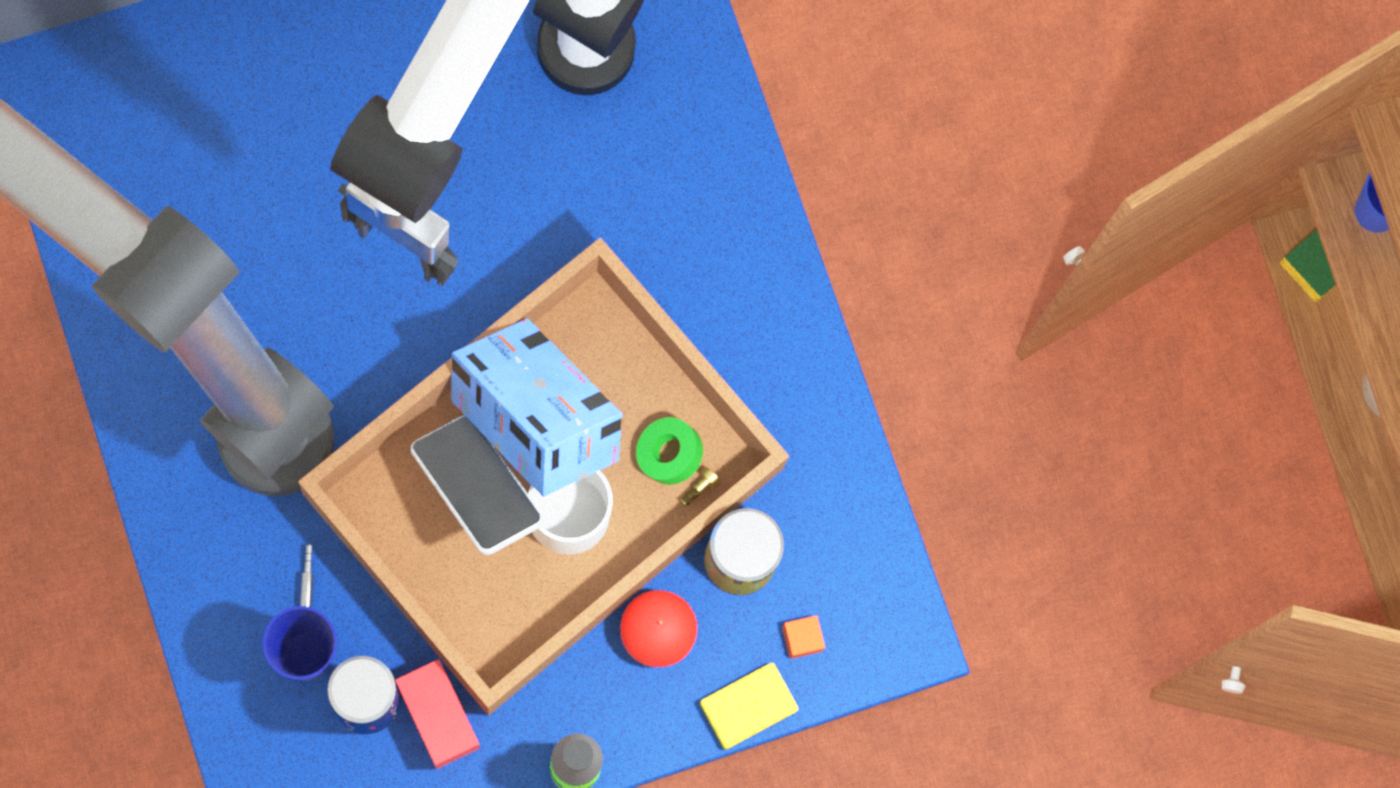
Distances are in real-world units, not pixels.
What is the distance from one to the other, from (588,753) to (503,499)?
281 millimetres

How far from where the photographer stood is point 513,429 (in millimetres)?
3191

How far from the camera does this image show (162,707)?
13.311 ft

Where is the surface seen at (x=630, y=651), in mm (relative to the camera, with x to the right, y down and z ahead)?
(-71, 262, 3246)

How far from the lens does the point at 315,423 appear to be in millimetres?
3172

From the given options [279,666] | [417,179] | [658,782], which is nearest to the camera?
[417,179]

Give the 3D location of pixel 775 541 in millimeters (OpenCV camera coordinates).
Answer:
(76, 148, 3212)

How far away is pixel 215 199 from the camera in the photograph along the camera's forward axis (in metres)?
3.363

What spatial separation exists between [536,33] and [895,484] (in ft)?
2.029

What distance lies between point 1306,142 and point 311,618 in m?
1.395

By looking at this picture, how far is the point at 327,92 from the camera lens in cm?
339.5

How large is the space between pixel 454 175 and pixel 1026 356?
3.552ft

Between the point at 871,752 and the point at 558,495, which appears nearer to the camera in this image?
the point at 558,495

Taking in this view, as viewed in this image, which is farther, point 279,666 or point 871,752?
point 871,752

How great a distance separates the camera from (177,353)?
9.733 feet

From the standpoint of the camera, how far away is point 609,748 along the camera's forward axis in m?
3.269

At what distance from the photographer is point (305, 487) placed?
3230 mm
